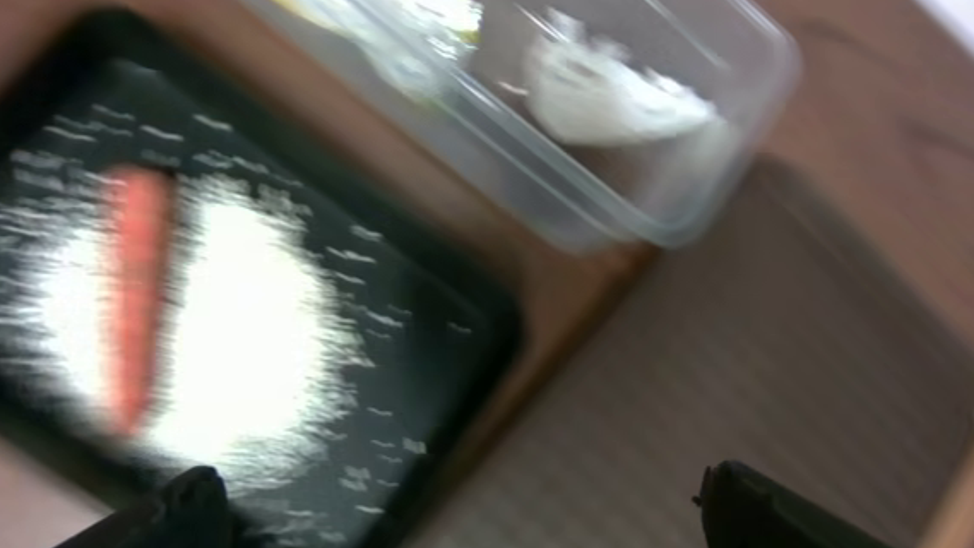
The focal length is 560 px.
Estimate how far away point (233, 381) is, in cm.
28.5
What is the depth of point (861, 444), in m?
0.360
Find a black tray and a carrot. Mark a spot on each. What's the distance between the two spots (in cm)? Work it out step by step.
Black tray: at (112, 79), depth ≈ 29.0 cm
Carrot: at (139, 185), depth ≈ 26.4 cm
Difference in the image plane ≈ 6.8 cm
Depth difference = 29.0 - 26.4 = 2.6 cm
Distance = sqrt(difference in the image plane^2 + depth difference^2) = sqrt(6.8^2 + 2.6^2) = 7.3 cm
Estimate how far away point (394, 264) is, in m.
0.311
